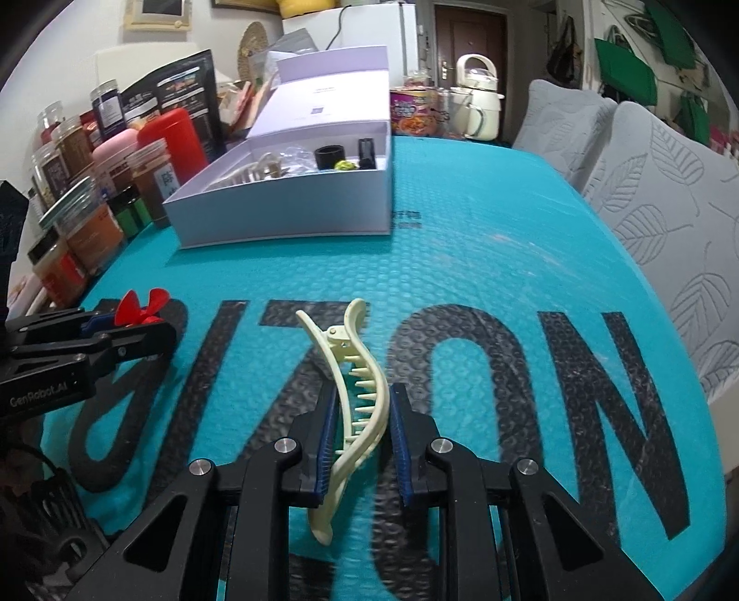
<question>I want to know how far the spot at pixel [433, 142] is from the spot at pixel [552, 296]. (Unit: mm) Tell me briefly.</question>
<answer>The distance from the spot at pixel [433, 142] to the spot at pixel [552, 296] is 348 millimetres.</answer>
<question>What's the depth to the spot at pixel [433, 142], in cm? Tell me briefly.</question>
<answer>The estimated depth of the spot at pixel [433, 142] from the camera is 39.4 centimetres.</answer>
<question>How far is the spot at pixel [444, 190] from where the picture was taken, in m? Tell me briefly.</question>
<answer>The estimated depth of the spot at pixel [444, 190] from the camera is 0.288 metres.</answer>
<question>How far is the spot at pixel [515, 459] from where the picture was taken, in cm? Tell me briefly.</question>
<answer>The depth of the spot at pixel [515, 459] is 10.9 centimetres.</answer>
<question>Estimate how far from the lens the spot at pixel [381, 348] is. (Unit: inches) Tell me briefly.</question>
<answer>The spot at pixel [381, 348] has a depth from the camera of 6.2 inches.</answer>
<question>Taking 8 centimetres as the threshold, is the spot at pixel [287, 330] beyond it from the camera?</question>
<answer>Yes</answer>
